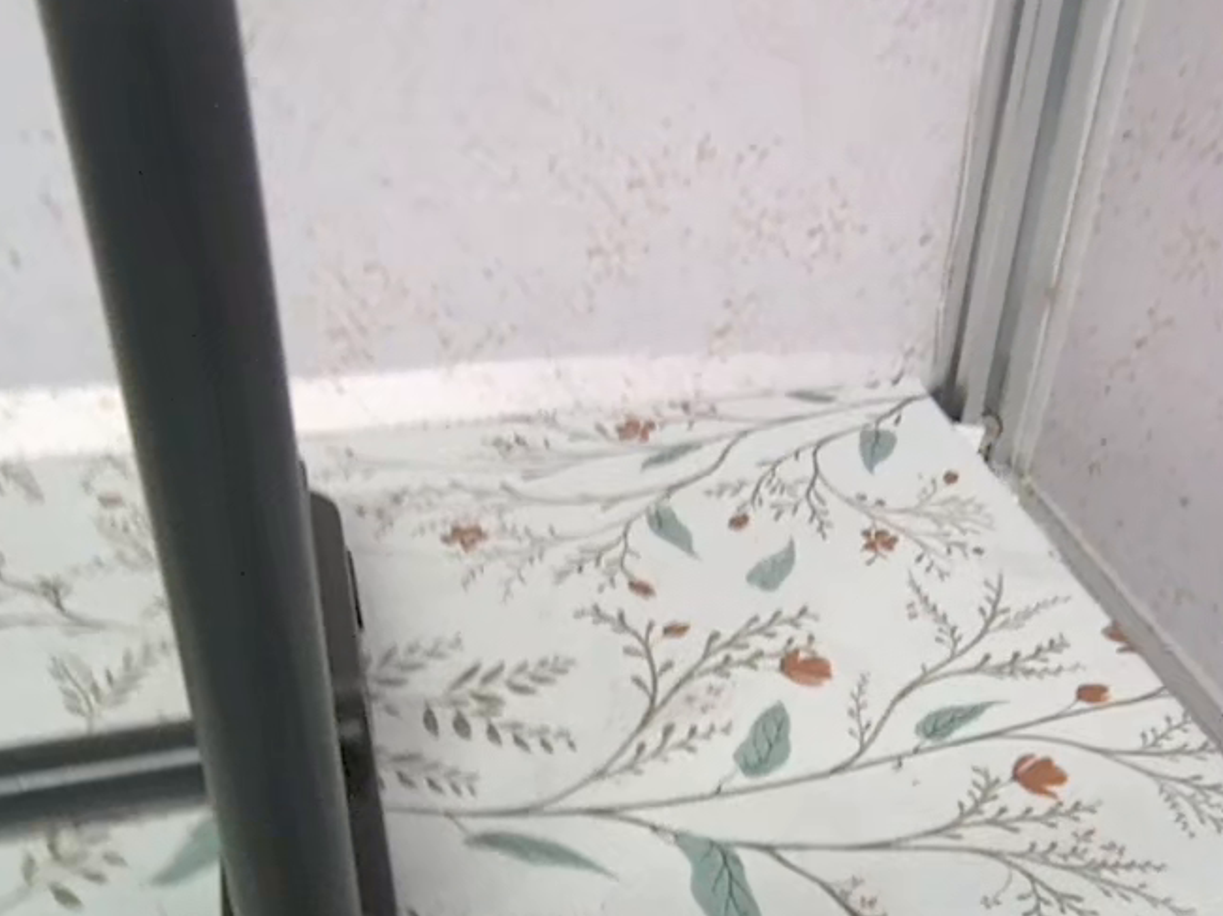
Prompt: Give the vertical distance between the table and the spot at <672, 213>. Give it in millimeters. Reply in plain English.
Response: It's 55 mm up.

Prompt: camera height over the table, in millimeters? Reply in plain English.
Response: The camera is at 235 mm.

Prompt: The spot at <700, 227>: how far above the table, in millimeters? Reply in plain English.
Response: Its height is 49 mm.

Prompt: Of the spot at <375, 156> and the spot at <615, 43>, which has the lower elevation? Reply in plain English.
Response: It's the spot at <375, 156>.

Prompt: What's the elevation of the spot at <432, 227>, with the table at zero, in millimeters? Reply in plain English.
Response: It's 56 mm up.

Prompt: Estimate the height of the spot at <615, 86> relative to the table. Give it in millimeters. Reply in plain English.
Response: It's 102 mm up.

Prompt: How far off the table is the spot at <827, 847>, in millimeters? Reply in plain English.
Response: It's 0 mm up.

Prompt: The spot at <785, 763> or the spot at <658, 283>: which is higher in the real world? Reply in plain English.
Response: It's the spot at <658, 283>.

